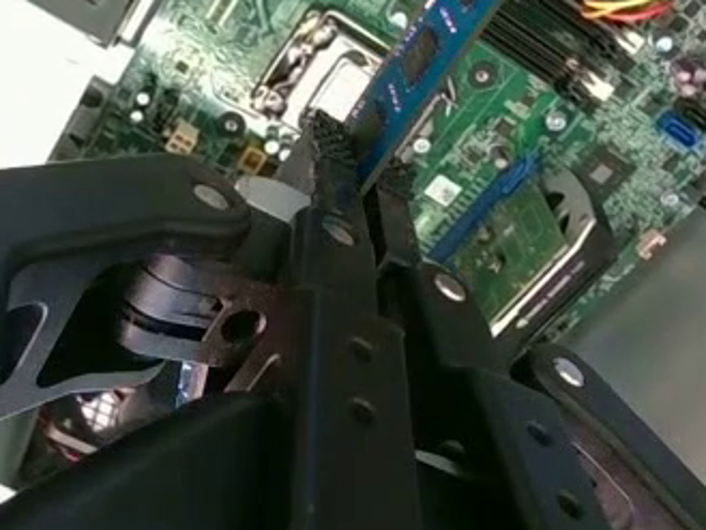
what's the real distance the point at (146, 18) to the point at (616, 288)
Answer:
248 millimetres.
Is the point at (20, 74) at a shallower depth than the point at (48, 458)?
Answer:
Yep.
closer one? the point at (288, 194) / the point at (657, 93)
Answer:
The point at (288, 194).
